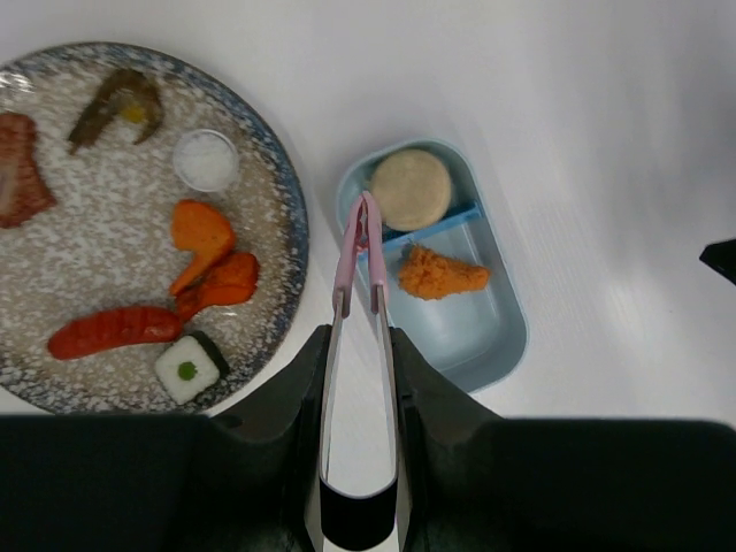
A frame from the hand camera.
[request] Along the viewing direction, how far away is the point at [21, 386] in cm?
[reply] 32.8 cm or so.
[request] Estimate the distance between the camera and the point at [524, 413]. (in cm)
[reply] Around 38.1 cm.
[request] Looking at this photo, what's the depth of the point at [174, 305] in cm?
[reply] The depth is 33.8 cm.
[request] How far away from the viewer does the point at [67, 475] sit in cm?
[reply] Roughly 3.2 cm.
[request] Using depth, how far is the point at [67, 475] from the point at [398, 40] in cm?
[reply] roughly 36.2 cm
